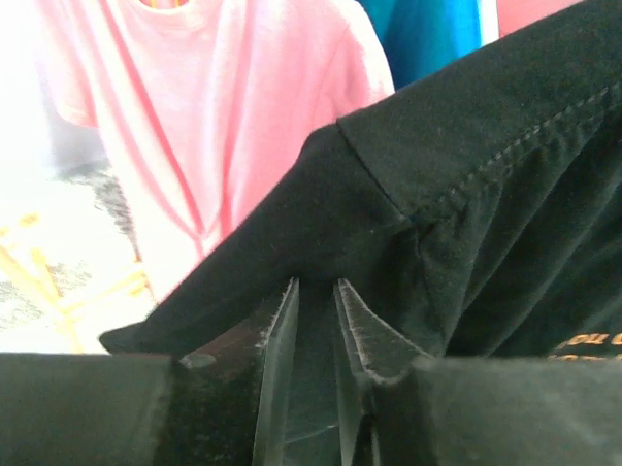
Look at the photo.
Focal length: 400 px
Please tell me the depth of point [371, 348] as seen from the camera. In mm, please. No need to be exact. Return JSON.

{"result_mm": 82}

Estimate, in the real 3D scene, the distance from point [71, 101] to point [304, 77]. In mm, please. No need to be exact. Return JSON.

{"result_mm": 365}

Which one is more in the foreground, point [210, 187] or point [341, 94]? Return JSON.

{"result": "point [341, 94]"}

Which one is closer up, point [487, 68] or point [578, 388]? Return JSON.

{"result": "point [578, 388]"}

Report the point-to-point distance between point [371, 348] and point [341, 94]. In mm, please. No need to be exact. Return JSON.

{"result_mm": 282}

Could you check which is nearer to the camera, point [71, 101] or point [304, 77]? Return JSON.

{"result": "point [304, 77]"}

Distance from point [578, 388] to point [210, 187], in mm? No need to be exact. Return JSON.

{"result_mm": 468}

